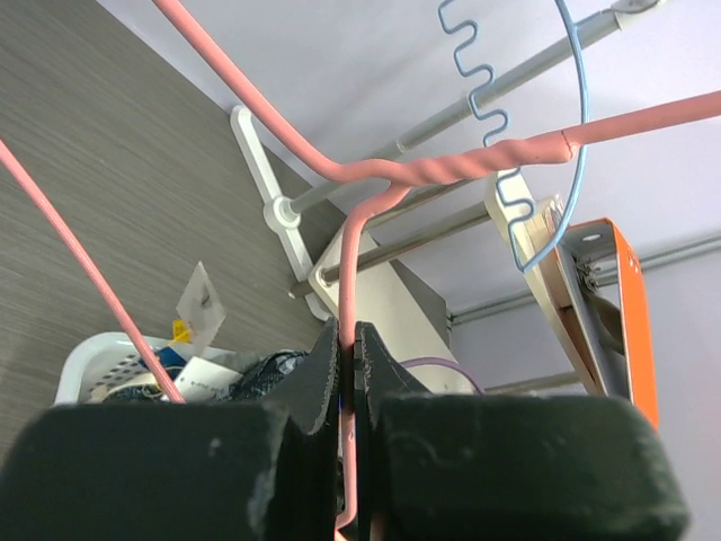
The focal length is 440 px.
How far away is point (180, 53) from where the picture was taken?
64.3 cm

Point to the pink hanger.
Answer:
(352,282)

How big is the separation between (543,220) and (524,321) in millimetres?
565

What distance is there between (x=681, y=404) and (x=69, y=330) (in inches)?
38.03

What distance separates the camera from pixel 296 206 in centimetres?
69.1

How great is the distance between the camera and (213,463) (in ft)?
0.10

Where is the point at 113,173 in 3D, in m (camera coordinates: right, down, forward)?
(-0.293, -0.118, 0.518)

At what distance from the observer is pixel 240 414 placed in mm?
34

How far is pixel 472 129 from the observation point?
2.393 feet

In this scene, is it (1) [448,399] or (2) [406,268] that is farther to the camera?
(2) [406,268]

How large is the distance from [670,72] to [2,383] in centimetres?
88.1

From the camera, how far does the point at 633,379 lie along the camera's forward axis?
495 millimetres

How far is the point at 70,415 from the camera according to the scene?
0.109 feet

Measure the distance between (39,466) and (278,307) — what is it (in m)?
0.64

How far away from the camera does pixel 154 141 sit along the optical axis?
58.1 centimetres

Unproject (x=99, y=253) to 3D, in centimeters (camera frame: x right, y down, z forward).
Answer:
(-28.4, -2.1, 47.6)

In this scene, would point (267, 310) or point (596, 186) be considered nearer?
point (267, 310)
